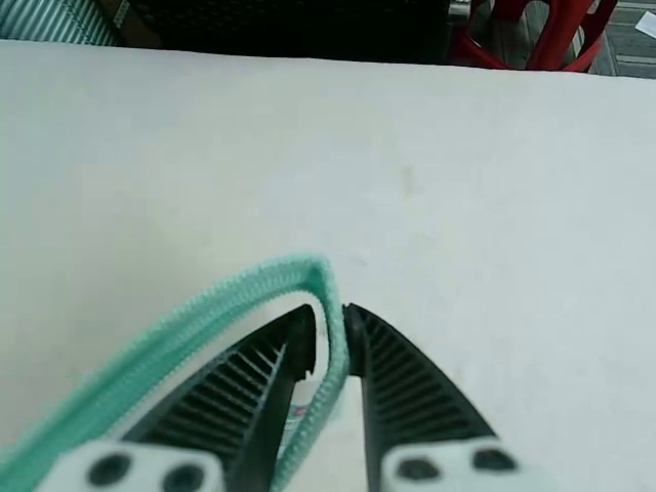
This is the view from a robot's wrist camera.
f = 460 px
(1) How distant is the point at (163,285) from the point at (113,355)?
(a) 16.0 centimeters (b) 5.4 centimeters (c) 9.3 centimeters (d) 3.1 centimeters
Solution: (b)
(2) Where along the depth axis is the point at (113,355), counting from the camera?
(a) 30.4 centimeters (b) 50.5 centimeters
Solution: (a)
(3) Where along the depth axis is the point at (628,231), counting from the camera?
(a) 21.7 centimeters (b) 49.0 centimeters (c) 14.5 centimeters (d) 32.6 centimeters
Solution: (d)
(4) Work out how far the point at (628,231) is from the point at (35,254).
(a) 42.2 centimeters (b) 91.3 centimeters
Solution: (a)
